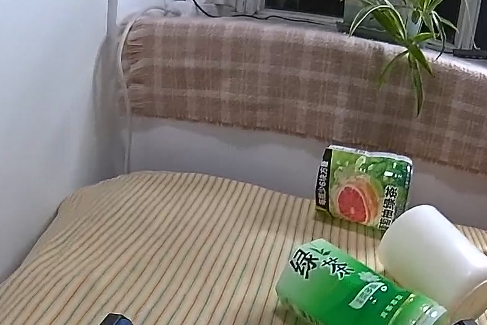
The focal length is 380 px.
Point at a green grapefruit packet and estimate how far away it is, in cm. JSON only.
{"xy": [362, 187], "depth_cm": 37.9}
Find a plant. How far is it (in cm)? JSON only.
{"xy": [412, 21], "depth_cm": 37.9}
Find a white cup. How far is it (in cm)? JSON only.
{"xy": [423, 250], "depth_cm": 29.3}
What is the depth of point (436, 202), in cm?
49.3
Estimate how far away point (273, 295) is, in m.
0.309
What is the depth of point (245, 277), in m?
0.325
